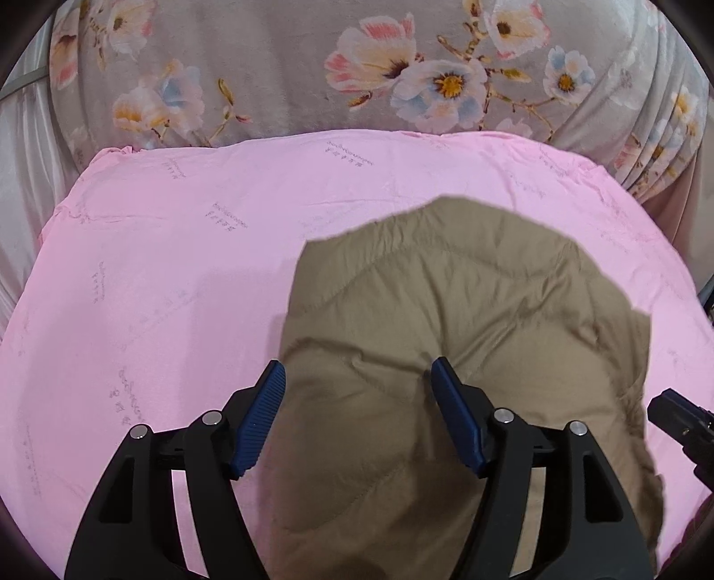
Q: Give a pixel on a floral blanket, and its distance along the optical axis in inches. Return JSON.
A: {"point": [312, 67], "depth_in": 15.8}
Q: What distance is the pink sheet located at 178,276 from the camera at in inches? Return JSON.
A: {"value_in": 11.1}
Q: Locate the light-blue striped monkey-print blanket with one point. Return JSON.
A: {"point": null}
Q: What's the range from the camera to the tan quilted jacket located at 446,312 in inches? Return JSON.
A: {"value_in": 5.3}
